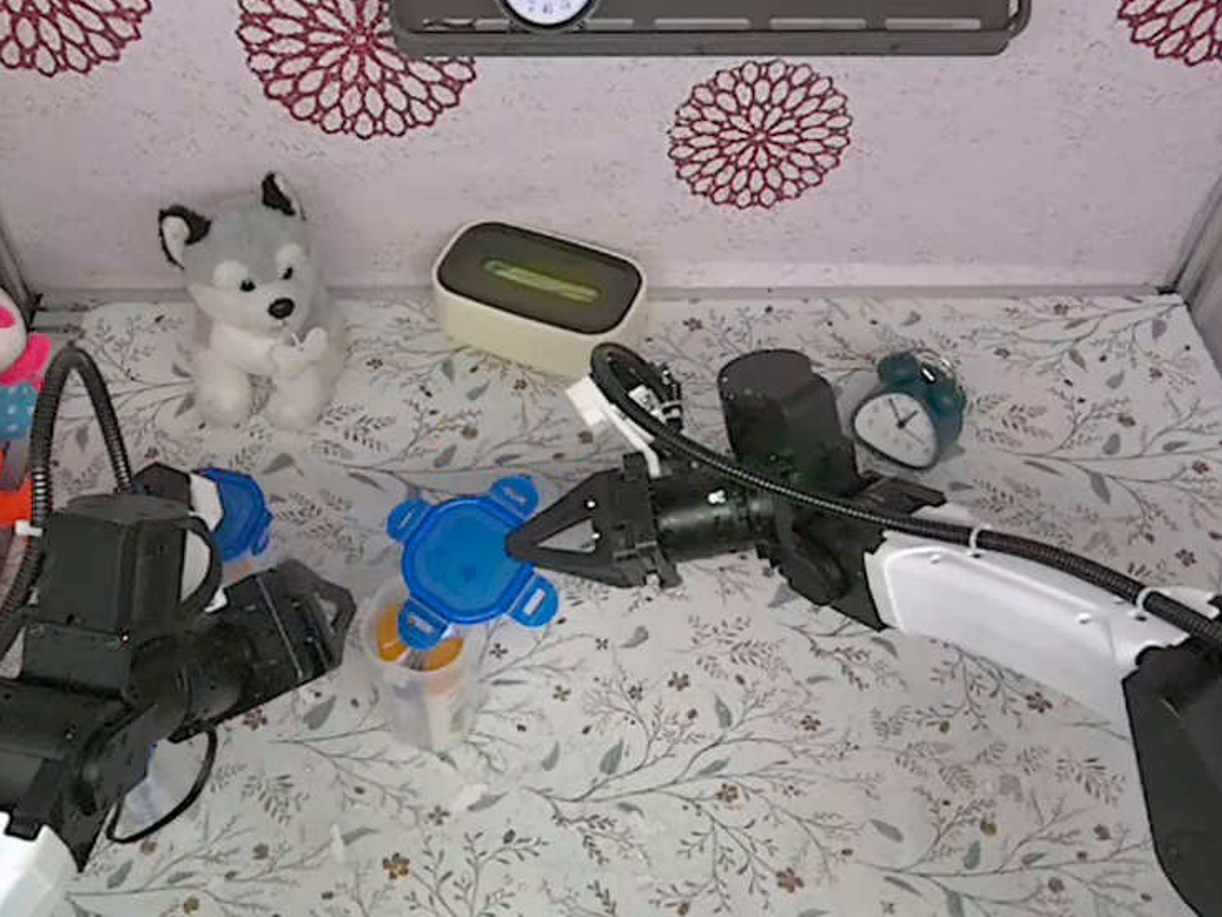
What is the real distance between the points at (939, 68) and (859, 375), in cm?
28.8
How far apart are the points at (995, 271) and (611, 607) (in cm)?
57.6
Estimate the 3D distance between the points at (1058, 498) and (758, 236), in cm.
38.3
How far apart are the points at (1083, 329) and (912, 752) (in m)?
0.514
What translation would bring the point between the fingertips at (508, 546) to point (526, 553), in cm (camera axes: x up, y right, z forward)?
-0.3, 1.2, -1.2
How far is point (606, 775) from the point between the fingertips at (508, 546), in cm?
23.2
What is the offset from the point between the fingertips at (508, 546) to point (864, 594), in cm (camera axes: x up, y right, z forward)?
-1.3, 20.0, -12.9
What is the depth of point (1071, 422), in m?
1.149
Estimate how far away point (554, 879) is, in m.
0.874
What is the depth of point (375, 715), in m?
0.946
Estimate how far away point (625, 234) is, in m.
1.230
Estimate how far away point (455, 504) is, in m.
0.814
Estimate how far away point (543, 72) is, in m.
1.093
